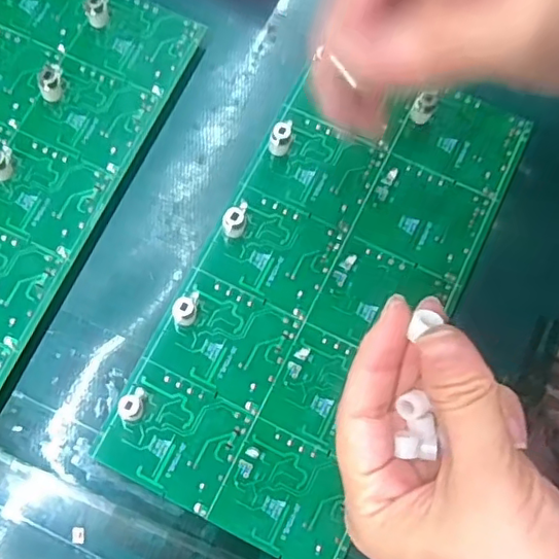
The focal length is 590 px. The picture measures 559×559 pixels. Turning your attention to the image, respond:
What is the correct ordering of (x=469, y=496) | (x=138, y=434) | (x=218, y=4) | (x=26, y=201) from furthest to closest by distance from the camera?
(x=218, y=4)
(x=26, y=201)
(x=138, y=434)
(x=469, y=496)

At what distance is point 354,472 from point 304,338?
0.068 meters

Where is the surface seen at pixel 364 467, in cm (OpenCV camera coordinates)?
(2.9, 6.4, 19.9)

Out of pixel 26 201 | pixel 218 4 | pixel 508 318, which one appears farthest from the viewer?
pixel 218 4

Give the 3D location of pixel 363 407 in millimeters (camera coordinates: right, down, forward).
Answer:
(28, 43, 202)

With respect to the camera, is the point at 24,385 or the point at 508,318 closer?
the point at 24,385

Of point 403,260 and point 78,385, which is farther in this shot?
point 403,260

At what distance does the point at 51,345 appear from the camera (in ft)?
0.805

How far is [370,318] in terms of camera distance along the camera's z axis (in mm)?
260

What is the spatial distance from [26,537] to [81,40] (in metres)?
0.231

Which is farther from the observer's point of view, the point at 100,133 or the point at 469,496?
the point at 100,133

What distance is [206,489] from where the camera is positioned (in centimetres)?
22.4

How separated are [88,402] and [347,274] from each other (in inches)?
4.92

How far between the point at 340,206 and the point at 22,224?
0.142 m

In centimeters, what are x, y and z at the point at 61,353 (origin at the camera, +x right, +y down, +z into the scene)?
(-9.4, 3.2, 24.5)

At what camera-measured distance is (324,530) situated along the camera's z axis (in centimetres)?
22.6

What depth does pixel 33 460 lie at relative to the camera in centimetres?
22.4

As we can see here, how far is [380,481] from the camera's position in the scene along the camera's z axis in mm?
199

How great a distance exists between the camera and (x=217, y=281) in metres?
0.257

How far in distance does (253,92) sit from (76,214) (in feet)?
0.354

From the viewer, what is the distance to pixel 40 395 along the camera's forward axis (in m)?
0.237

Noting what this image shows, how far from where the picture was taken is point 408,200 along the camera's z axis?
0.284 metres
